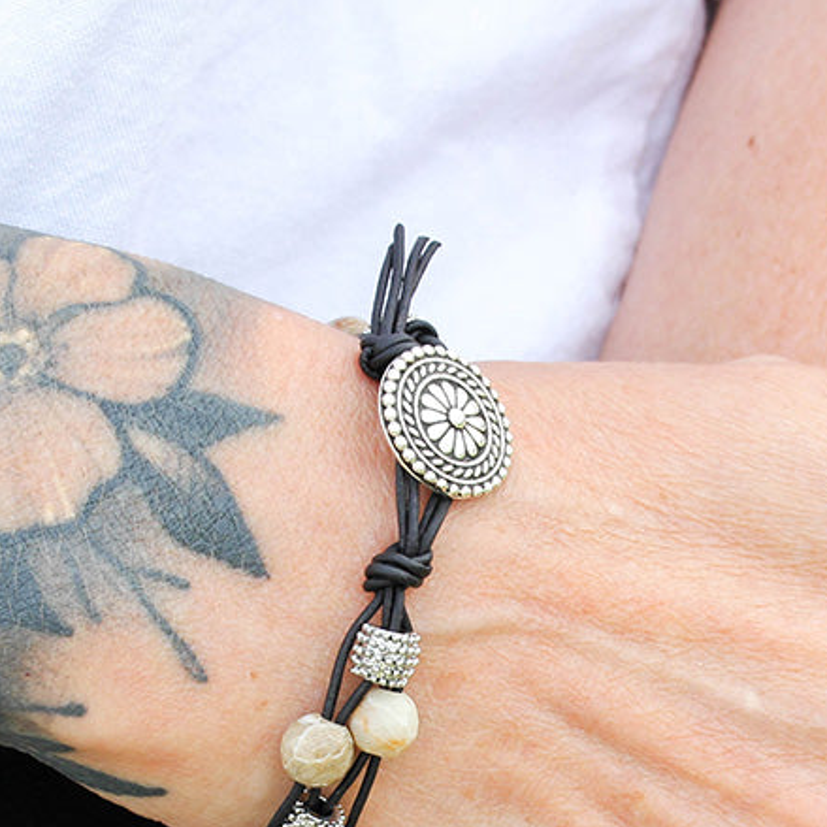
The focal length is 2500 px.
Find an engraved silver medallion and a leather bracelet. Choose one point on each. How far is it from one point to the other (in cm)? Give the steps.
Engraved silver medallion: pixel (445, 422), depth ~ 25.3 cm
Leather bracelet: pixel (375, 641), depth ~ 24.9 cm
Offset across the image ~ 2.3 cm
Depth offset = 25.3 - 24.9 = 0.4 cm
Straight-line distance = sqrt(offset across the image**2 + depth offset**2) = sqrt(2.3**2 + 0.4**2) = 2.3 cm
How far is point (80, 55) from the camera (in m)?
0.268
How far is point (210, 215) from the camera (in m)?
0.283
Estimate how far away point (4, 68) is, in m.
0.267
